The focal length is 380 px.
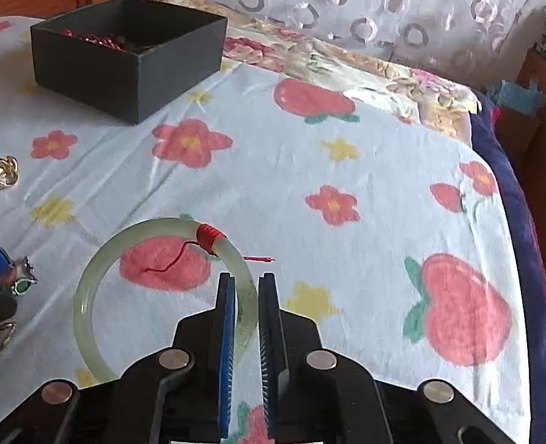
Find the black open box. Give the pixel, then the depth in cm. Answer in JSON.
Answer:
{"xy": [126, 68], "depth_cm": 22.6}

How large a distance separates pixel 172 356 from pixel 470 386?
164 millimetres

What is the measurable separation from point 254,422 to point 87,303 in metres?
0.08

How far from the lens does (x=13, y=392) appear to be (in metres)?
0.12

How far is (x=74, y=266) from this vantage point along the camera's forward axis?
0.555 ft

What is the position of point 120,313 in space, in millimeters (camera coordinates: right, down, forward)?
(-69, 43, 159)

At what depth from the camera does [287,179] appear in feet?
0.82

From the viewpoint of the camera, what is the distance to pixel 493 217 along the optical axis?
0.27 metres

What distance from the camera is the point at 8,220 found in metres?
0.17

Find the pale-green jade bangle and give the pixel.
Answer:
(163,294)

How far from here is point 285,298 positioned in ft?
0.61

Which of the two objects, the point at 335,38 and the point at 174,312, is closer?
the point at 174,312

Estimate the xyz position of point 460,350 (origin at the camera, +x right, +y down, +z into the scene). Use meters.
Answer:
(0.103, 0.072, 0.181)

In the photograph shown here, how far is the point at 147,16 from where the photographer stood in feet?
1.06

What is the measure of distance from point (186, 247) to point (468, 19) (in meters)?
2.07

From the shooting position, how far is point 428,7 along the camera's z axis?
1.63 meters

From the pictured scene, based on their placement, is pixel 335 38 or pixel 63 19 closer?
pixel 63 19

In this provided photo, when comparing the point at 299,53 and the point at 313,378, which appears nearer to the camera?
the point at 313,378

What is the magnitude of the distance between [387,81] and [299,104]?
3.114 ft
